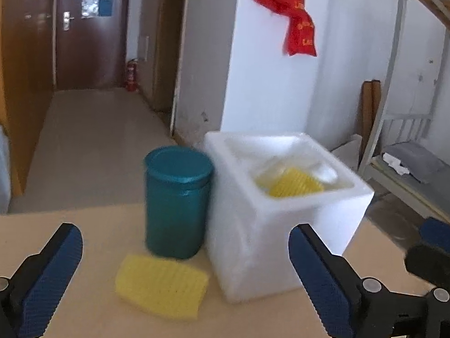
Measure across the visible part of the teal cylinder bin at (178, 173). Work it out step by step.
Real size ≈ 7.9 cm
Opposite edges: (146, 203), (208, 203)
Size in pixels = 208 − 146 = 62 px
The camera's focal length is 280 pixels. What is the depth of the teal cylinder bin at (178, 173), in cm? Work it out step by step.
Distance = focal length × real size ÷ size in pixels = 280 × 7.9 ÷ 62 = 35.7 cm
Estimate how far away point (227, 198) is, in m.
0.316
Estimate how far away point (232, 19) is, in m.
1.425
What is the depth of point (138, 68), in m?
3.671
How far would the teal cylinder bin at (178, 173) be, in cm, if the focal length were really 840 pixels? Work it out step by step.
Distance = focal length × real size ÷ size in pixels = 840 × 7.9 ÷ 62 = 107.0 cm
